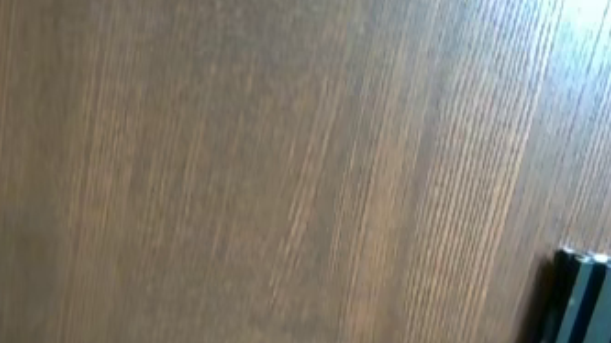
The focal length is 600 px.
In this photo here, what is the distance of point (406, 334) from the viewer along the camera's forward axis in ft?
1.045

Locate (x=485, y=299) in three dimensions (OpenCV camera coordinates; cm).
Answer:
(9.3, 6.8, 31.7)

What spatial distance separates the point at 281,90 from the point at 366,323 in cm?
13.0

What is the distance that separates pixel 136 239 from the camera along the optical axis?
0.997ft

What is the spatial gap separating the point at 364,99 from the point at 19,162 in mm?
178

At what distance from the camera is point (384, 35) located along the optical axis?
29.3cm

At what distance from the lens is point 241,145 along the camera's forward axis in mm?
299

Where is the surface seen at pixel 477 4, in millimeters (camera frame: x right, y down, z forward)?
(81, -78, 293)

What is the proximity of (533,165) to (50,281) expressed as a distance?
25.6cm

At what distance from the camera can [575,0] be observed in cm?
29.5

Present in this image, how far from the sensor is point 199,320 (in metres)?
0.312

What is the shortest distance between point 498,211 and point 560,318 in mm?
61

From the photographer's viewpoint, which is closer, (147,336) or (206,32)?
(206,32)

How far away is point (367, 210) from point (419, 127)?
4.8cm

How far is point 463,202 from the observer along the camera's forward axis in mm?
308

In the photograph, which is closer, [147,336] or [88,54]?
[88,54]

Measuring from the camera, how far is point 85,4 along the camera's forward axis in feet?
0.932

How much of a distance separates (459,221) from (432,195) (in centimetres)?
2.0

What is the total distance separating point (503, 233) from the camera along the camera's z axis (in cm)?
31.2

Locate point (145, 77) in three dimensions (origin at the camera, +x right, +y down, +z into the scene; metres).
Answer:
(-0.079, -0.046, 0.291)
